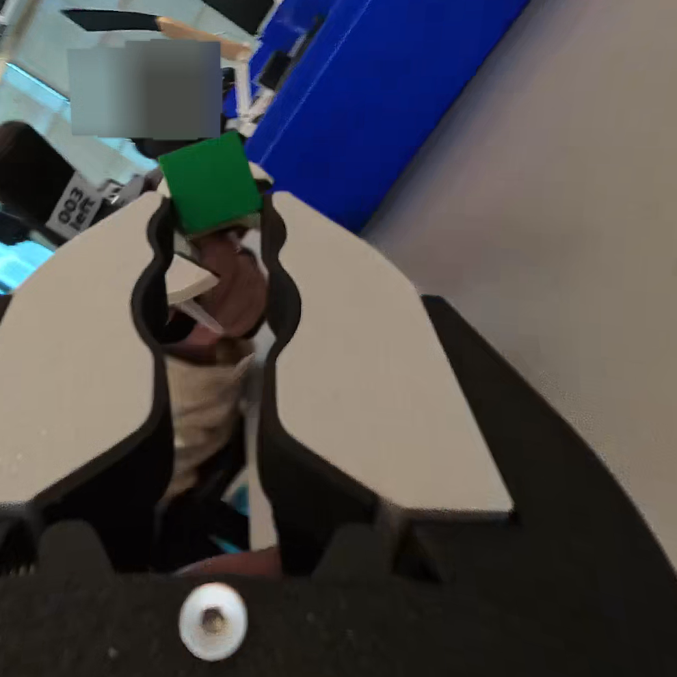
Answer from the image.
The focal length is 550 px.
(1) Could you figure out which of the surface at (256,175) and the surface at (649,403) is farther away?
A) the surface at (256,175)
B) the surface at (649,403)
Solution: A
(2) distance camera the surface at (5,632)
A) 0.05 m
B) 0.10 m
Solution: A
(3) please estimate depth for the surface at (316,46)
A) 0.38 m
B) 0.56 m
Solution: B
(4) Camera distance of the surface at (353,361)?
A) 0.09 m
B) 0.16 m
Solution: A
(5) Guess how far the surface at (72,177) is from the lens.
A) 0.17 m
B) 0.30 m
C) 0.53 m
Solution: B
(6) What depth would a depth sensor at the camera report for the surface at (622,125)?
A) 0.16 m
B) 0.27 m
Solution: B
(7) What's the length of the vector from the surface at (649,403) to the surface at (353,361)?
A) 0.14 m
B) 0.07 m
C) 0.28 m
Solution: A
